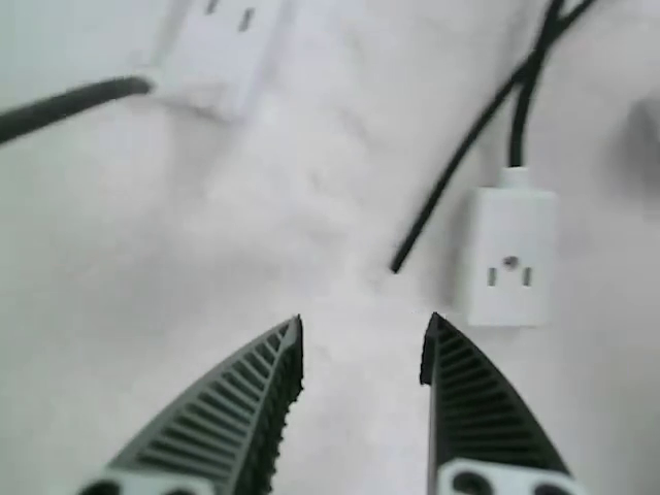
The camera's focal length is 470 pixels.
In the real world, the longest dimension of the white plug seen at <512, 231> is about 5cm.
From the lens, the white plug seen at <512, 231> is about 16cm away.
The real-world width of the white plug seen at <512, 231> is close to 3cm.
